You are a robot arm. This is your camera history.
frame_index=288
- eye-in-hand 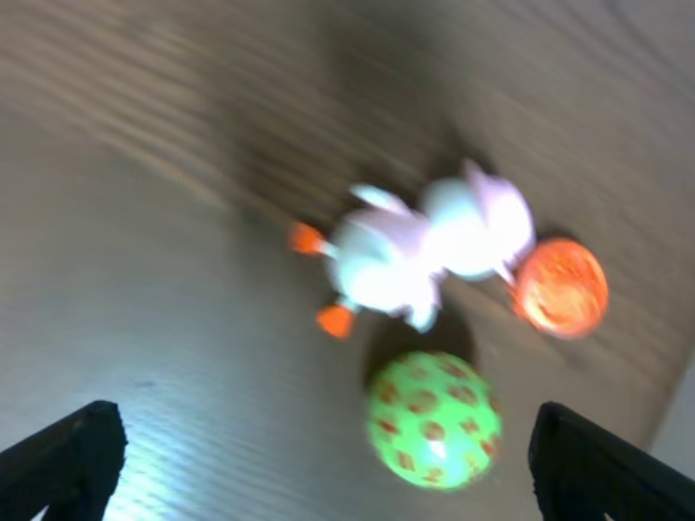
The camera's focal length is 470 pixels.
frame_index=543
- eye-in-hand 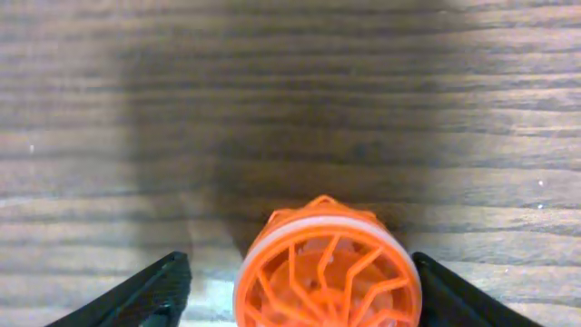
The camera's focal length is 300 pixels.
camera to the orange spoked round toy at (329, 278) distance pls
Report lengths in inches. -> ~3.0 inches
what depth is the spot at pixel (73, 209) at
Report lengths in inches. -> ~3.9 inches
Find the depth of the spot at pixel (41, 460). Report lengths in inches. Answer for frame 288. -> ~2.7 inches
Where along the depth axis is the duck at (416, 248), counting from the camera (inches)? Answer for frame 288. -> ~9.4 inches
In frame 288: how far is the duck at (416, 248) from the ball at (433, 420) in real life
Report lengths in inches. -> ~3.2 inches
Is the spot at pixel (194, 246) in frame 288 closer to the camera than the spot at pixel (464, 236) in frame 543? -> no
